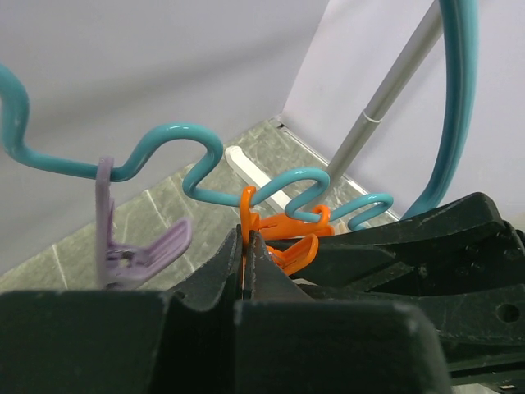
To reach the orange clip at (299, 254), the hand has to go right.
